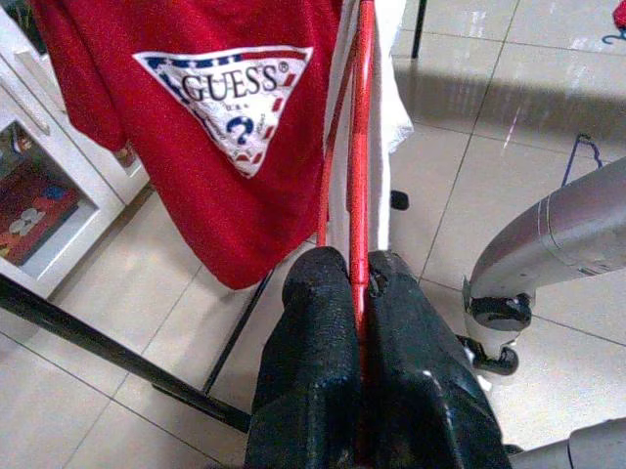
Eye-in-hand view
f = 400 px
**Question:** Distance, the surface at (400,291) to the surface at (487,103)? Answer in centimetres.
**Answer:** About 147.0 centimetres apart.

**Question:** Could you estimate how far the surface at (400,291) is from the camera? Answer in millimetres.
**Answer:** It's roughly 75 millimetres from the lens.

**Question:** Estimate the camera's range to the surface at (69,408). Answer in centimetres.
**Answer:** 88.1 centimetres, roughly.

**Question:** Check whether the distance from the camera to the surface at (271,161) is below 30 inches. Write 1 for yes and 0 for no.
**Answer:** 1

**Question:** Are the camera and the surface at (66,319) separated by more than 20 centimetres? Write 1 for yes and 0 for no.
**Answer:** 1

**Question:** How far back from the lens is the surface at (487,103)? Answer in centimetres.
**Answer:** 135.1 centimetres from the camera.

